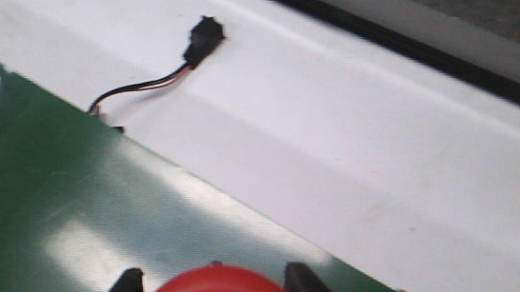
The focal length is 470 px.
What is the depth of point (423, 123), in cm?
32.2
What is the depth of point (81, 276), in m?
0.233
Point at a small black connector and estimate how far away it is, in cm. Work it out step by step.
Location: (208, 33)
Edges: (185, 59), (217, 23)
Span in the image = √((217 - 185)² + (59 - 23)²) = 48 px
Physical span ≈ 3.7 cm
Depth = focal length · physical span / span in the image = 470 · 3.7 / 48 = 36.2 cm
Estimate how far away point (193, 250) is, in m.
0.231
